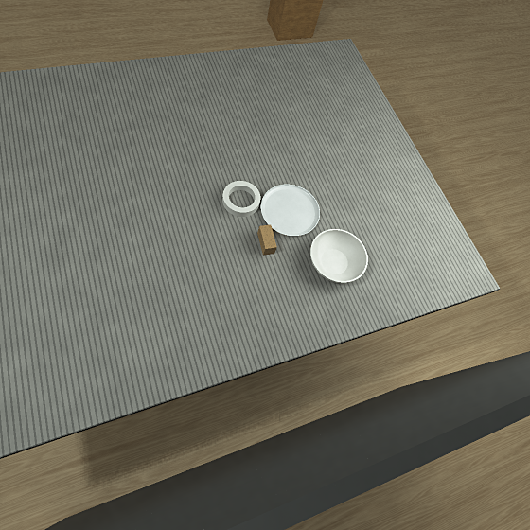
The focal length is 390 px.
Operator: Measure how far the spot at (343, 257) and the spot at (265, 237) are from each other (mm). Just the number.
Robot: 234
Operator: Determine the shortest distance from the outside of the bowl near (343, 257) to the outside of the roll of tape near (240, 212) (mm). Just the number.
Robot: 187
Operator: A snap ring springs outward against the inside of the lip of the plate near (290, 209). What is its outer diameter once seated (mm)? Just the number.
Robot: 172
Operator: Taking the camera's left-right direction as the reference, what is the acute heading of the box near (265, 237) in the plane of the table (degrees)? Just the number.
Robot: 77
